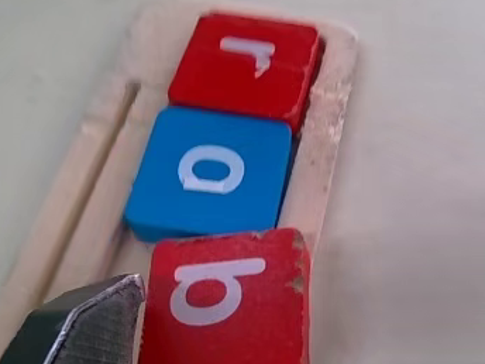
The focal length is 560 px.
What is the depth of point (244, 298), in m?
0.102
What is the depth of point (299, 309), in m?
0.100
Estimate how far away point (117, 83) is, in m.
0.147
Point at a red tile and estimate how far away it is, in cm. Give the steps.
Location: (224, 333)
Endpoints: (145, 314), (308, 314)
Size in pixels = 308 - 145 = 163 px
Physical size ~ 3.0 cm
Distance = focal length * physical size / size in pixels = 560 * 3.0 / 163 = 10.3 cm
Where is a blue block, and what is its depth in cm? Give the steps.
Location: (212, 172)
Endpoints: (139, 170), (282, 192)
Size in pixels = sqrt((282 - 139)**2 + (192 - 170)**2) = 145 px
Physical size ~ 3.3 cm
Distance = focal length * physical size / size in pixels = 560 * 3.3 / 145 = 12.7 cm
